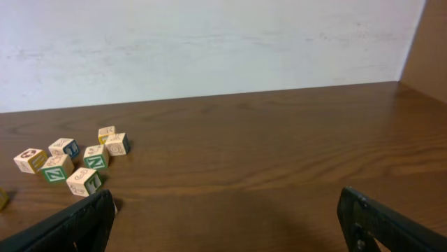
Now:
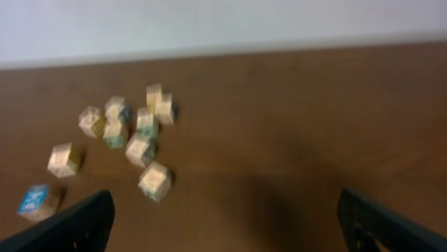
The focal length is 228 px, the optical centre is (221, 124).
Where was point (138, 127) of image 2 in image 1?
[85, 157]
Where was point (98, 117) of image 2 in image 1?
[39, 151]
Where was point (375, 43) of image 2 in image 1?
[308, 86]
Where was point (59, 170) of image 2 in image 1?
out of view
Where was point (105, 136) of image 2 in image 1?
[44, 167]
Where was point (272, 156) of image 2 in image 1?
[226, 174]
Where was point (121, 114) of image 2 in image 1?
[67, 146]
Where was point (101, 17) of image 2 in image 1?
[59, 64]
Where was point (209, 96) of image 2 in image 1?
[164, 130]
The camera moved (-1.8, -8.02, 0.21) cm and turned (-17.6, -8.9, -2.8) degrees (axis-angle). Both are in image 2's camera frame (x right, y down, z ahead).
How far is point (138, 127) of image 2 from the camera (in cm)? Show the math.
Match in image 1: (85, 157)
Lens distortion: small
With the camera's turn undone = (85, 157) rotated by (17.6, 8.9, 2.8) degrees = (129, 81)
Shift in y = 81 - 127 = -46 px
Pixels from centre = 81 - 124 = -43 px
Depth = (focal length * move down - pixels from centre * move ahead) / shift = (228 * (-8.02) - (-43) * 0.21) / (-46) = (-1828.56 - (-9.03)) / (-46) = -1819.53 / (-46) = 39.6 cm
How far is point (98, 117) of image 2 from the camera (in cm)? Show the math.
Match in image 1: (39, 151)
Lens distortion: small
With the camera's turn undone = (39, 151) rotated by (17.6, 8.9, 2.8) degrees = (89, 74)
Shift in y = 74 - 117 = -43 px
Pixels from centre = 74 - 124 = -50 px
Depth = (focal length * move down - pixels from centre * move ahead) / shift = (228 * (-8.02) - (-50) * 0.21) / (-43) = (-1828.56 - (-10.5)) / (-43) = -1818.06 / (-43) = 42.3 cm
